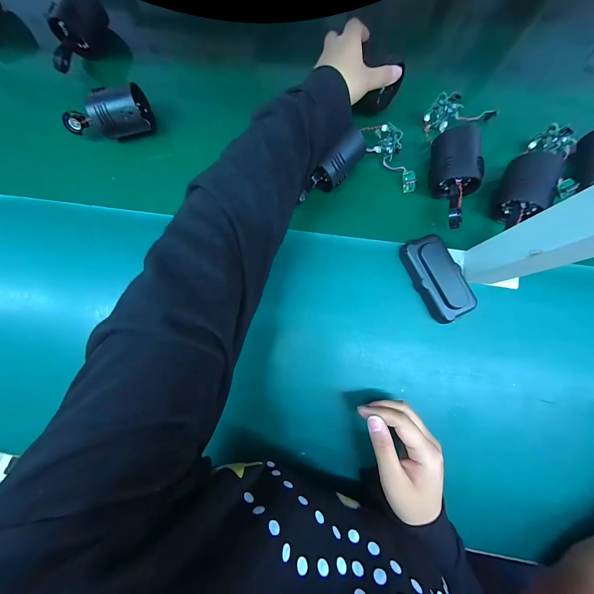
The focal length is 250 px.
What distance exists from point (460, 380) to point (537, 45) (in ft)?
2.049

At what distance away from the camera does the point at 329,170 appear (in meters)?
0.305

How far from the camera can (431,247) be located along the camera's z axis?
300 millimetres

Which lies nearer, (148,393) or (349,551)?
(148,393)

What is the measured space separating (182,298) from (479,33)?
2.414ft

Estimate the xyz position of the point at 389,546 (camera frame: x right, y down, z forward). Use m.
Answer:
(0.074, 0.199, 0.200)

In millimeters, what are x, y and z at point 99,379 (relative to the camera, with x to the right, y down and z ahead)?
(-103, 43, 131)

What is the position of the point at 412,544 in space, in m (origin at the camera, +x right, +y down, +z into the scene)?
(0.101, 0.215, 0.219)

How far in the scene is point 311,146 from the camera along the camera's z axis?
23.6 cm

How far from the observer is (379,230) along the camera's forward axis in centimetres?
37.3

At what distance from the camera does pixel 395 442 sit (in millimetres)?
242

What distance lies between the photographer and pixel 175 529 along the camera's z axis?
0.125 meters

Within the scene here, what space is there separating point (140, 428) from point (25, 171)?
1.178 meters

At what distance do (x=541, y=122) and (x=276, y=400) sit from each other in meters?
0.788

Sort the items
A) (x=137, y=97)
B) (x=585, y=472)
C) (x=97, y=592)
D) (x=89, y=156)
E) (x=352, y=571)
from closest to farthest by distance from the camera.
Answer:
(x=97, y=592) → (x=352, y=571) → (x=585, y=472) → (x=137, y=97) → (x=89, y=156)

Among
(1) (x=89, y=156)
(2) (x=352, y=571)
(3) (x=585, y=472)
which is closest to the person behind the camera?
(2) (x=352, y=571)

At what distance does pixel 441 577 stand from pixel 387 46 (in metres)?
0.883

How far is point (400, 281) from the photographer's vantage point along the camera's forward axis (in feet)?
1.062

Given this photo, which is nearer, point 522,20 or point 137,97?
point 137,97

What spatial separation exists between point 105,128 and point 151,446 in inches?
16.75

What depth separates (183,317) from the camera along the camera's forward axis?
154mm

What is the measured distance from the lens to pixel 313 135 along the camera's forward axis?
0.768ft

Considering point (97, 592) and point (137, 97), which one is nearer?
point (97, 592)
